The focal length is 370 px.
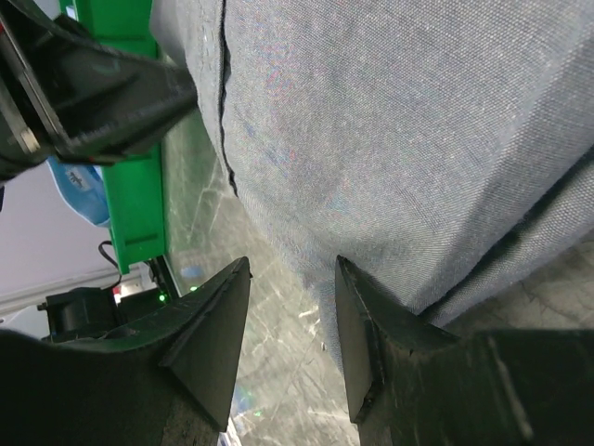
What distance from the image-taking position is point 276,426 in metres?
0.271

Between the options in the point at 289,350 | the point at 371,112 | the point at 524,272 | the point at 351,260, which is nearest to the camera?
the point at 524,272

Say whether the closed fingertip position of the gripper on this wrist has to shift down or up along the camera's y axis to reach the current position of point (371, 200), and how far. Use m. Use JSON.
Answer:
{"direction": "up", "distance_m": 0.025}

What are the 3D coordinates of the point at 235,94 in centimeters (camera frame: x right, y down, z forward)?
(-3.0, -5.5, 15.8)

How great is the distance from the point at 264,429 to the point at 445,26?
31.5cm

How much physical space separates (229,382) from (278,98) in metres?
0.100

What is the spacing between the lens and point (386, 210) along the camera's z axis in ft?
0.365

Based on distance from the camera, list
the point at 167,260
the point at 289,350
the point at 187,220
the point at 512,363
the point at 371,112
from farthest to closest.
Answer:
the point at 167,260, the point at 187,220, the point at 289,350, the point at 371,112, the point at 512,363

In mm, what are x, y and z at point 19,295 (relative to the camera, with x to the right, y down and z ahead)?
(-535, 139, 678)

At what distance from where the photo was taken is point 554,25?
0.212 ft

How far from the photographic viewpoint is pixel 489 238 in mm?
86

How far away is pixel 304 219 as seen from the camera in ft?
0.493

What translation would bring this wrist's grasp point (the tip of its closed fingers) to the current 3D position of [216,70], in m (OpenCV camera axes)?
(-0.034, -0.086, 0.014)

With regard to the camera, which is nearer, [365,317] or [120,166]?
[365,317]

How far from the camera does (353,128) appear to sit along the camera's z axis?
0.380ft

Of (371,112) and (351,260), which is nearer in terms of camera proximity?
(371,112)

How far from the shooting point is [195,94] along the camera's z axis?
0.698ft

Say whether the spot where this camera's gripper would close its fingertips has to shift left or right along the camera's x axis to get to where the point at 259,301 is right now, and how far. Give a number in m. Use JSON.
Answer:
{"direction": "left", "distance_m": 0.025}

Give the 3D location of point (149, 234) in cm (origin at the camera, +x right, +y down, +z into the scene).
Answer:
(-20.1, 1.8, 47.4)

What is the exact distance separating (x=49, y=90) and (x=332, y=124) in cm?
17.5

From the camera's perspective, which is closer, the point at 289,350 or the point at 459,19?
the point at 459,19

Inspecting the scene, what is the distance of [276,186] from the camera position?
0.155 metres

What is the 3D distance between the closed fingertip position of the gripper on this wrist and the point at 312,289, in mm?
21

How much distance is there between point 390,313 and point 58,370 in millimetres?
68

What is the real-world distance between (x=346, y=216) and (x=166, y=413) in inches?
3.22

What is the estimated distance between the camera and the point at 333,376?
182 millimetres
